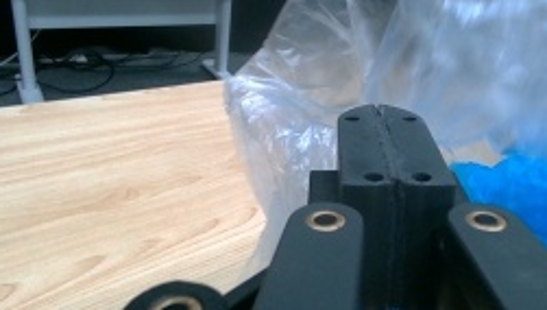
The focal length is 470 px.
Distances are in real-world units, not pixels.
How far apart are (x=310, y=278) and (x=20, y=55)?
1842mm

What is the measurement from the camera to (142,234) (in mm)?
358

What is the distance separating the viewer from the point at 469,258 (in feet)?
0.203

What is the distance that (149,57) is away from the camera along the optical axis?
2.147 m

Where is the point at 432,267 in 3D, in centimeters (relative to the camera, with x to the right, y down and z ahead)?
(2.7, 1.9, 7.9)

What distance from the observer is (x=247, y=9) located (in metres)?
2.244

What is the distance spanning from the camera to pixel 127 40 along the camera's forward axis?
6.867ft

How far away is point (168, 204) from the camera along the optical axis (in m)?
0.388

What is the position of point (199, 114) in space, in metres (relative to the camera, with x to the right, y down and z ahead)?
(-0.077, -0.044, 0.514)

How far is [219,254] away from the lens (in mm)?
348

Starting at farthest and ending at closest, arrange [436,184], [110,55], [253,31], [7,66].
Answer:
[253,31] > [110,55] > [7,66] > [436,184]

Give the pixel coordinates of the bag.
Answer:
(456, 36)

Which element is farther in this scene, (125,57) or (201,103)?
(125,57)

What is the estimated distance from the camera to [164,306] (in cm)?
5.9

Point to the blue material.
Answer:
(545, 210)

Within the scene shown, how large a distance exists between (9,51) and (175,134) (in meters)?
1.645

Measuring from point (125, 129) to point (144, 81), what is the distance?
1.546m

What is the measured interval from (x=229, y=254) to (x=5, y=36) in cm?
179.0

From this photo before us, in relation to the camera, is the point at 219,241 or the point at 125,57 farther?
the point at 125,57
